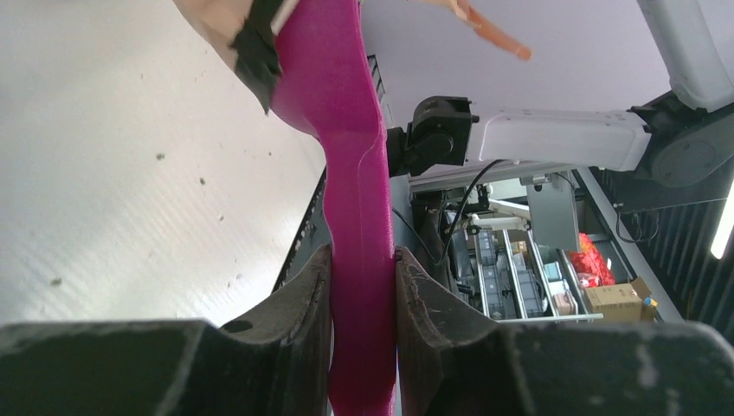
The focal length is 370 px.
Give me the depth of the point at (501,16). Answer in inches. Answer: Somewhere near 25.4 inches.
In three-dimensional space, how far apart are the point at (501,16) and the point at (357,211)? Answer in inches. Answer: It comes to 26.1 inches.
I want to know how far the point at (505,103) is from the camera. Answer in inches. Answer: Roughly 29.2 inches from the viewpoint.
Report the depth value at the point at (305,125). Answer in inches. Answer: The camera is 5.1 inches from the point at (305,125).
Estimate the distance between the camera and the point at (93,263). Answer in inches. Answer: Its depth is about 5.8 inches.
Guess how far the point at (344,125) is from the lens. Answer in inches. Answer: It's about 5.0 inches away.
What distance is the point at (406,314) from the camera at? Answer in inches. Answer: It's about 3.6 inches away.
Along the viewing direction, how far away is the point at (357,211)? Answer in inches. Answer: I'd estimate 5.0 inches.
